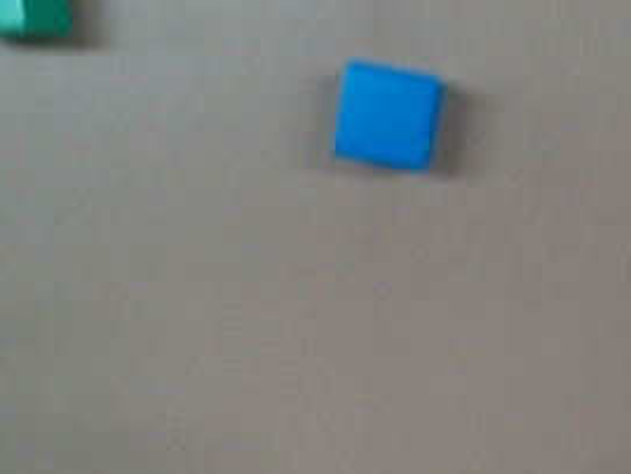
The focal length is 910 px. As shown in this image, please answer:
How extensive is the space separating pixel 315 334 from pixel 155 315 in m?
0.100

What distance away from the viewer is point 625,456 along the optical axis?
20.97 inches

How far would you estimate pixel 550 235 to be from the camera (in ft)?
1.726

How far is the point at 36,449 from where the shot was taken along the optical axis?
622 mm

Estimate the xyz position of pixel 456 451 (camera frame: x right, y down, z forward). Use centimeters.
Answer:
(8.7, 13.4, 55.8)

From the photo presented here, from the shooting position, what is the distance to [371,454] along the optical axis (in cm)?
57.1

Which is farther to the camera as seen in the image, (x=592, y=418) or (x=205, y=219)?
(x=205, y=219)

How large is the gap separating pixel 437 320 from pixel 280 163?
13.1 centimetres

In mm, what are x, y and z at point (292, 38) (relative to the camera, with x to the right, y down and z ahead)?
(-11, -111, 546)

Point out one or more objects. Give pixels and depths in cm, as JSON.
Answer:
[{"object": "blue cube", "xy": [385, 113], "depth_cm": 48.8}]

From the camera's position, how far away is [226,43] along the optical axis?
1.821 feet

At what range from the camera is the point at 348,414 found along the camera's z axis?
0.570m

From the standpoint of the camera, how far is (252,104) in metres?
0.556

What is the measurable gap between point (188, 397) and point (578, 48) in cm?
31.9

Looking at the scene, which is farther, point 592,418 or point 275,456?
point 275,456

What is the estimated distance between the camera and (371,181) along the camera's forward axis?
54.6 centimetres

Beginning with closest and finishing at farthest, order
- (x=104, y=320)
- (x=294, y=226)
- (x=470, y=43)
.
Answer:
(x=470, y=43)
(x=294, y=226)
(x=104, y=320)

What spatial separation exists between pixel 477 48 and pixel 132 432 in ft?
1.062
